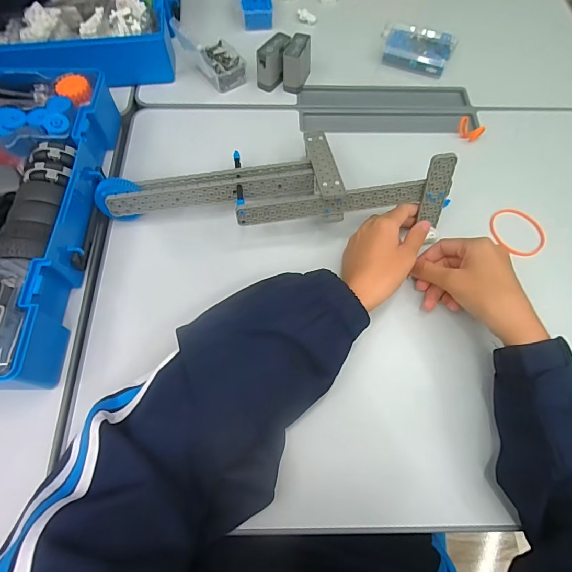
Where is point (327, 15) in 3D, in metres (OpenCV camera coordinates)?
(0.067, -0.439, 0.606)

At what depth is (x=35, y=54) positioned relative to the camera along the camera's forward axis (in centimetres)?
44.9

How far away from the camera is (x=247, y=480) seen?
29.8 cm

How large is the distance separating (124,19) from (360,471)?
60.0 cm

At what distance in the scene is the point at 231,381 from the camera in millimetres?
303

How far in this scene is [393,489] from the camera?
0.32 m

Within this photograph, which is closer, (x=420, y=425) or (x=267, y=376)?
(x=267, y=376)

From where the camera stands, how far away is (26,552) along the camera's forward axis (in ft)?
0.68

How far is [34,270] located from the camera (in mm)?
335

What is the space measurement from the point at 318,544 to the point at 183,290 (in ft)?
1.02

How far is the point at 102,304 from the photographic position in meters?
0.40

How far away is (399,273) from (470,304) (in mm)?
69

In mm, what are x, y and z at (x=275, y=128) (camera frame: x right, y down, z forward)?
(-14, -208, 493)

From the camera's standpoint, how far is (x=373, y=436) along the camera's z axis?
13.37 inches

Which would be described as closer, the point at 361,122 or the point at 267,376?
the point at 267,376

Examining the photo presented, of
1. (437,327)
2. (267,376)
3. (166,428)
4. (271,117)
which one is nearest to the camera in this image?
(166,428)

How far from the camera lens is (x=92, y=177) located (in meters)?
0.41

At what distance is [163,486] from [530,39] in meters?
0.80

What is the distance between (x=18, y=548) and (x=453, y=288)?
371 mm

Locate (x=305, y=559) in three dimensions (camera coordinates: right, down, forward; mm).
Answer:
(19, 270, 369)

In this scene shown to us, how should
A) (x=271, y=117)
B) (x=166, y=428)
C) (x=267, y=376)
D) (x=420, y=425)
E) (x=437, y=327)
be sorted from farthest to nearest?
(x=271, y=117), (x=437, y=327), (x=420, y=425), (x=267, y=376), (x=166, y=428)

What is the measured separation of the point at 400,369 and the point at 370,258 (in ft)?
0.38

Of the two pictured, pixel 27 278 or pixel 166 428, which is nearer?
pixel 166 428
